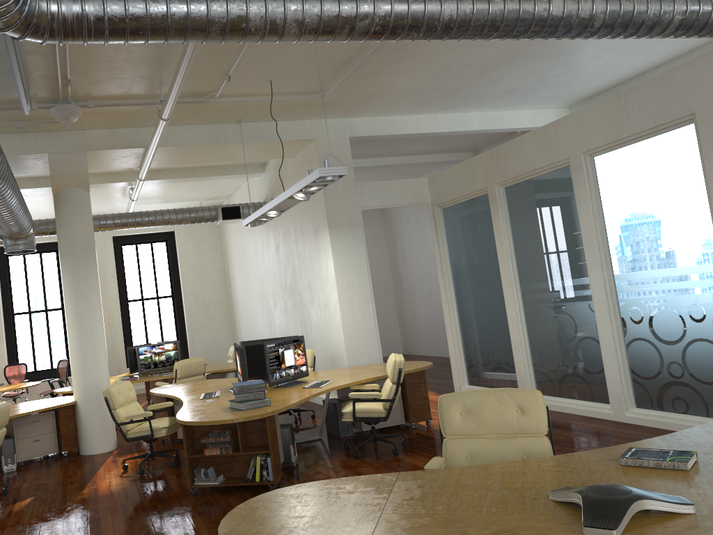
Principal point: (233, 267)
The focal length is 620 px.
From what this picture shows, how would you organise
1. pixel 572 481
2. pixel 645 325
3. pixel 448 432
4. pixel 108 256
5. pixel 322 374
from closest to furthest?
pixel 572 481, pixel 448 432, pixel 645 325, pixel 322 374, pixel 108 256

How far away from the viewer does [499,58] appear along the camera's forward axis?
7.77 m

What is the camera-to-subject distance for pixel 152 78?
23.1 feet

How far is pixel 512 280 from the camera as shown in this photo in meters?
8.12

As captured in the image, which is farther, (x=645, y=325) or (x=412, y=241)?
(x=412, y=241)

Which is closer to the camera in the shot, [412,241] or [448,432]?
[448,432]

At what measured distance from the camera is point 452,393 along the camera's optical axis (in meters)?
3.86

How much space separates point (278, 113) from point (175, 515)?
573cm

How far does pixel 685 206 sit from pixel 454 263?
3758mm

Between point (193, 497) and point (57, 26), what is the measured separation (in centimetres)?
426

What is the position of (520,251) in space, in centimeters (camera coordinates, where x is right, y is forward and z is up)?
(372, 799, 21)

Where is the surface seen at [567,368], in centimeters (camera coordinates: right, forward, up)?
(402, 743, -122)

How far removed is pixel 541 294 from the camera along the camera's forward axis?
25.3ft

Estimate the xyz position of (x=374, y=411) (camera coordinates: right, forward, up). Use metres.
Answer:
(1.47, 6.45, -1.50)

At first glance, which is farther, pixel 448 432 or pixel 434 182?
pixel 434 182

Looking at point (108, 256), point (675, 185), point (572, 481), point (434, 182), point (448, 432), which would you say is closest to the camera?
point (572, 481)

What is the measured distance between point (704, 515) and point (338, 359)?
718 cm

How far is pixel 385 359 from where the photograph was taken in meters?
16.2

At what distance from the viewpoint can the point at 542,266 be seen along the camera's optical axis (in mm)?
7651

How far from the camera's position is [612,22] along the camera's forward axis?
449 centimetres

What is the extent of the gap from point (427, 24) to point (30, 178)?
824 cm

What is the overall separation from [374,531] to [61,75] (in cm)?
576

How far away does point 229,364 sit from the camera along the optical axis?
451 inches
